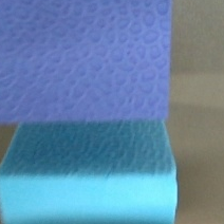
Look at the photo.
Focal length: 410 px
Which is the more distant of the blue block at (88, 220) and the purple block at (52, 7)?
The blue block
Which has the lower depth value, point (181, 133) or point (88, 201)?
Point (88, 201)
What depth does the camera see point (94, 77) at in cm?
11.7 centimetres
Measure how far the blue block at (88, 220) and point (193, 33) are from each other. (Unit: cm)
8.9 centimetres
In the actual world, the purple block at (52, 7) is how far from point (22, 56) in cm?
1.6 centimetres
What is the direct line distance between point (94, 77) and point (181, 133) in cm?
8.7 centimetres
